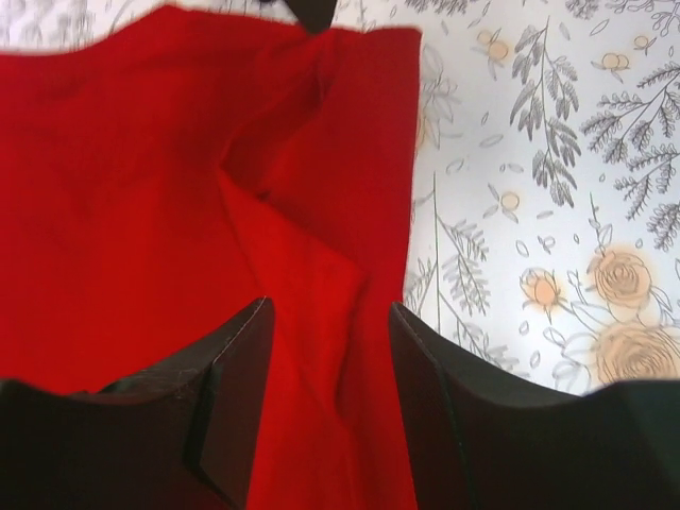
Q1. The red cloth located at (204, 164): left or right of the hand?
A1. Left.

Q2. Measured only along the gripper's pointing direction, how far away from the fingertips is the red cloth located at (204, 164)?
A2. Approx. 4.2 inches.

